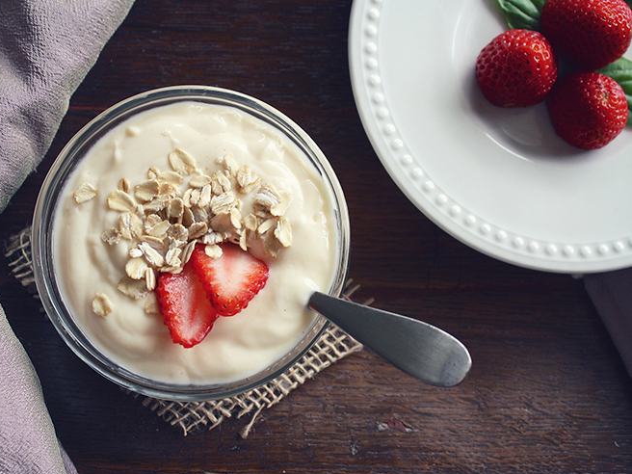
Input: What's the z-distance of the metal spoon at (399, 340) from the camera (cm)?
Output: The camera is 25.4 centimeters from the metal spoon at (399, 340).
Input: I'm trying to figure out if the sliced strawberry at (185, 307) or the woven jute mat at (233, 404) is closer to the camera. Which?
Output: The sliced strawberry is closer.
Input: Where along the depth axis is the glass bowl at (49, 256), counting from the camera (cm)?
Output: 29.5 centimeters or so.
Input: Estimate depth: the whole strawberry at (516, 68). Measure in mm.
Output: That's 306 millimeters.
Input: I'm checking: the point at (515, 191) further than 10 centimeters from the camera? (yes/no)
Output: Yes
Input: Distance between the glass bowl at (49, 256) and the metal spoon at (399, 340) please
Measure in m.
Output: The distance is about 0.142 meters.
